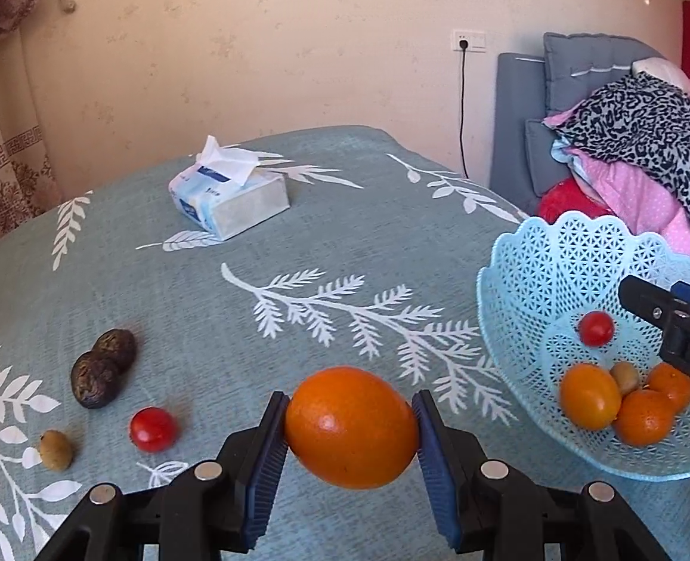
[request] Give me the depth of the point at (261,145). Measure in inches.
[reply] 21.6 inches
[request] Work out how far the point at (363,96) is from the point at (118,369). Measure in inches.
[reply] 47.9 inches
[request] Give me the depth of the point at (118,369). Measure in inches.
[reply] 9.2 inches
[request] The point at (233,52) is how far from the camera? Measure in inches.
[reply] 37.0 inches
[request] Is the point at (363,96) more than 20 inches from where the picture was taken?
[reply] yes
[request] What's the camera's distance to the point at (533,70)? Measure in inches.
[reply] 49.1 inches
